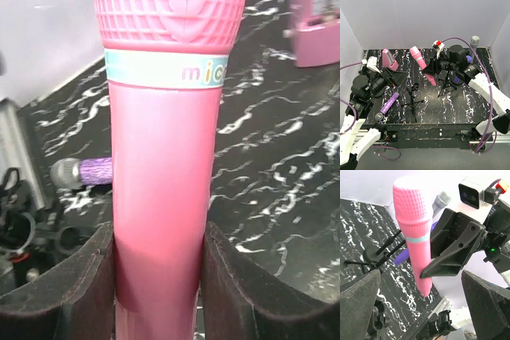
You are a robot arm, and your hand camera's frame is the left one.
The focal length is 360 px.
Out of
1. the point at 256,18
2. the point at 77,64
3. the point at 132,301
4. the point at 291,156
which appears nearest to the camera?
the point at 132,301

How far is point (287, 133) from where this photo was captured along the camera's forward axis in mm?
510

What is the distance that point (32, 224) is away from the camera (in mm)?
572

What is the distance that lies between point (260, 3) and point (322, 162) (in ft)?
1.03

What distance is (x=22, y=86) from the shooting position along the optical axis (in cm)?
74.0

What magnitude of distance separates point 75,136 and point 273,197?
1.182 feet

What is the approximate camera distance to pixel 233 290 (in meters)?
0.08

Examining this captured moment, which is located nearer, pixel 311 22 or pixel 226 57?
pixel 226 57

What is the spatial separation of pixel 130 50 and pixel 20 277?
0.55 m

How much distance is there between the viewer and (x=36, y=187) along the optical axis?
0.63 m

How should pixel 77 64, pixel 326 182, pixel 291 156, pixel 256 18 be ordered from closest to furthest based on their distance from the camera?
pixel 326 182 < pixel 291 156 < pixel 256 18 < pixel 77 64

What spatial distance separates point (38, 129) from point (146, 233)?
24.72 inches

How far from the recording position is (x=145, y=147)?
0.10m

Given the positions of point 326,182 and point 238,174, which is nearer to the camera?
point 326,182

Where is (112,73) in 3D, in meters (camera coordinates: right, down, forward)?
(-0.016, -0.027, 0.103)

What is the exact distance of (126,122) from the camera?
0.341ft

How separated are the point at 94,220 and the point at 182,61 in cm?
49.3

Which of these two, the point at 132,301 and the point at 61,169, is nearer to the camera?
the point at 132,301

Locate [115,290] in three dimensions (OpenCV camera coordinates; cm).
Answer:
(-2.0, 4.3, 12.7)

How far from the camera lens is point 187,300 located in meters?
0.13

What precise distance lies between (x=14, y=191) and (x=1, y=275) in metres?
0.14

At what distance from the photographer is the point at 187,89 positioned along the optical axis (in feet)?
0.32

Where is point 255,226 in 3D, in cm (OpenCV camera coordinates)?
(11.1, 7.4, 47.2)
